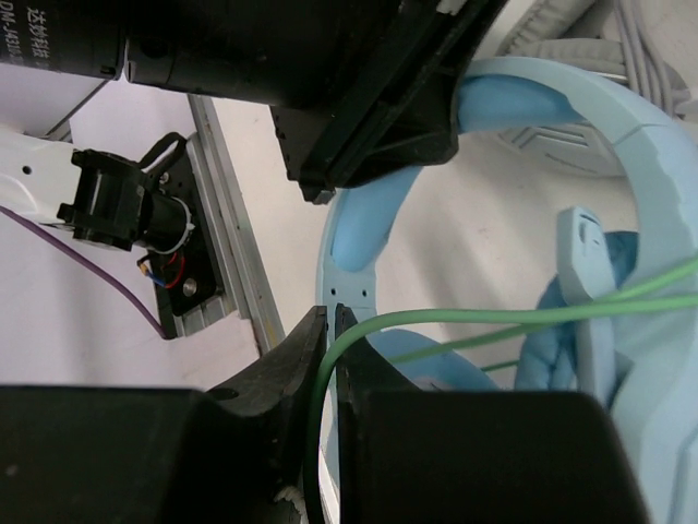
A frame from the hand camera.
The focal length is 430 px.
- From where this photo was taken, how far away is pixel (x=190, y=276)? Use centimeters. Number only.
= 47.0
- is the blue headphones near (x=376, y=224) behind the headband near (x=644, y=164) depth-wise
= yes
- For this photo, is pixel (x=627, y=357) or pixel (x=169, y=300) closer to the camera?
= pixel (x=627, y=357)
- Say the depth of pixel (x=455, y=107). Use centimeters. Number only.
= 17.5
- Which of the two, pixel (x=480, y=112) or pixel (x=603, y=356), is further from the camera?
= pixel (x=480, y=112)
- Estimate the distance between the camera and pixel (x=47, y=298). Use centimeters. Number only.
= 60.6
